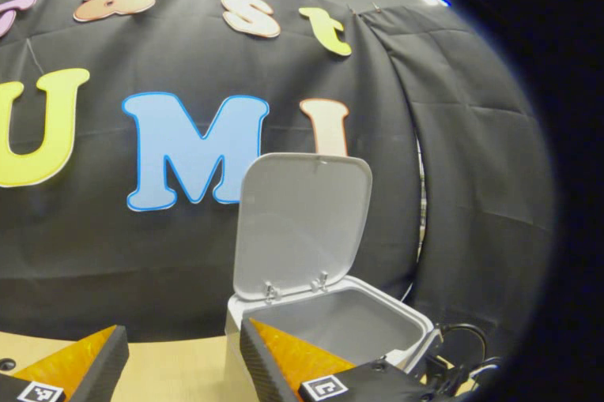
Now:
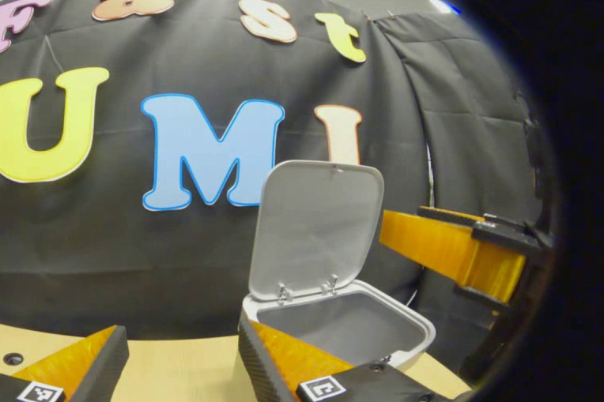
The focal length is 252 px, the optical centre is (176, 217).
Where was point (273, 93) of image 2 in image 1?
[257, 89]
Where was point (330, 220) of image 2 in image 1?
[316, 215]
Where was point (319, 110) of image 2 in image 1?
[305, 105]
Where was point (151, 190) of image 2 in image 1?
[135, 191]
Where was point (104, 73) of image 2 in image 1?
[85, 73]
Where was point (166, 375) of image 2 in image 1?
[159, 377]
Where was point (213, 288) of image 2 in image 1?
[204, 288]
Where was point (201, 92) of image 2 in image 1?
[184, 90]
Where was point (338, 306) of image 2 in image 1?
[331, 303]
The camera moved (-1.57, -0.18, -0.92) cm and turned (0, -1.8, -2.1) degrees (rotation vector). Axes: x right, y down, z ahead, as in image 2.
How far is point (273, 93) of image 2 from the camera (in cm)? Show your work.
Match in image 1: (257, 89)
Lens distortion: too large to triangulate
Estimated depth: about 61.9 cm
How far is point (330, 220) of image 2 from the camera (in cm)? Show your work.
Match in image 1: (316, 215)
Lens distortion: too large to triangulate
Estimated depth: about 29.7 cm
